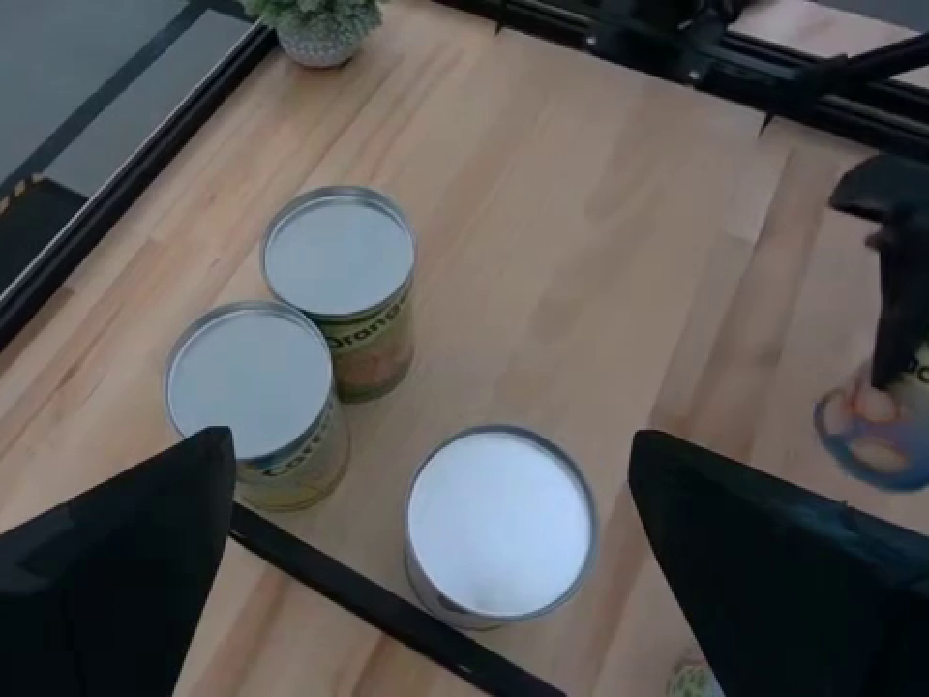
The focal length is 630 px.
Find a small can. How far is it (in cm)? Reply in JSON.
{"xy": [248, 378], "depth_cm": 24.8}
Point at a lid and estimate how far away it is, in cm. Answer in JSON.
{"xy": [337, 244], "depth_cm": 27.5}
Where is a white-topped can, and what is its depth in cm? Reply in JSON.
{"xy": [502, 523], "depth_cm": 22.1}
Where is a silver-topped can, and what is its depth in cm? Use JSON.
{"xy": [900, 432], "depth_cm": 31.3}
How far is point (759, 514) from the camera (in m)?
0.077
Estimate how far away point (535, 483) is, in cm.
22.7
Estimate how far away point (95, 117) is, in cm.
180.7
